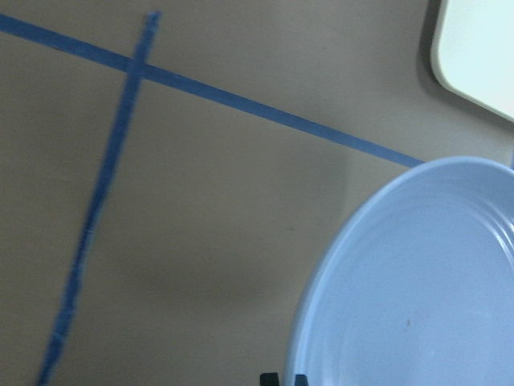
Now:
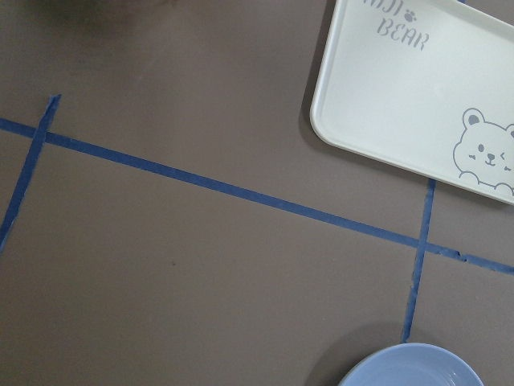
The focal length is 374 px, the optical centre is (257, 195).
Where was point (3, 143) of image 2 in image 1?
[89, 78]
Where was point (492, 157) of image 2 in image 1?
out of view
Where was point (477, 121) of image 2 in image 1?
out of view
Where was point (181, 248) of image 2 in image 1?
[302, 211]
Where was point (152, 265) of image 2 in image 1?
[274, 232]
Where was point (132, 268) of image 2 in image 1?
[253, 237]
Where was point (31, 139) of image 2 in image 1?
[126, 73]
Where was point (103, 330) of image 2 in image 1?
[226, 308]
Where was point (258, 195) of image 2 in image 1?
[376, 147]
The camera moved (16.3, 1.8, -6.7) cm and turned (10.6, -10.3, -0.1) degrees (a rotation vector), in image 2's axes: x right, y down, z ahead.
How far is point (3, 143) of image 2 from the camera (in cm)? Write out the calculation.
Match in image 1: (89, 78)
Lens distortion: small
Corrected for the turn = (89, 78) rotated by (-10.6, 10.3, 0.1) degrees = (169, 155)
Shift in x = 169 − 3 = 166 px
Pixels from centre = 169 − 257 = -88 px
Depth = (focal length × move right − pixels from centre × move ahead) / shift = (374 × 16.3 − (-88) × (-6.7)) / 166 = (6096.2 − 589.6) / 166 = 5506.6 / 166 = 33.2 cm
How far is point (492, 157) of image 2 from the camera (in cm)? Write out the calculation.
Match in image 1: out of view, so can't triangulate
Depth by eye ≈ 44.4 cm
